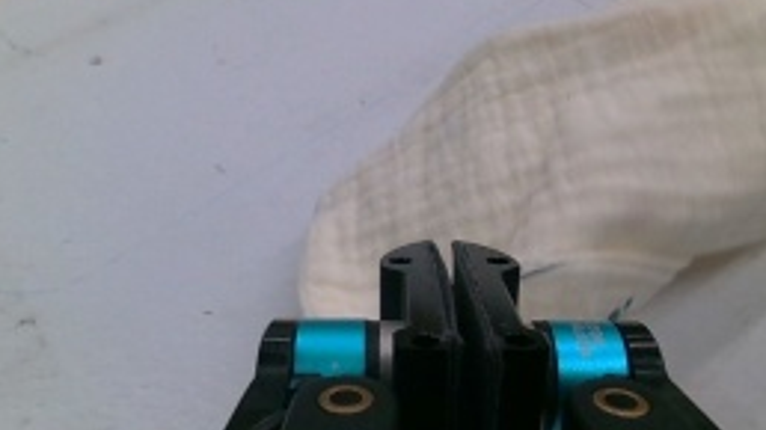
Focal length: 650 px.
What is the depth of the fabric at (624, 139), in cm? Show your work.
True size ≈ 8.0 cm
Opposite edges: (562, 25), (690, 260)
Size in the image = √((690 - 562)² + (260 - 25)²) = 268 px
Depth = focal length · true size / size in the image = 650 · 8.0 / 268 = 19.4 cm
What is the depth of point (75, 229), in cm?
22.6
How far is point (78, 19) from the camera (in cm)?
32.0
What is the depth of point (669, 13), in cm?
19.2
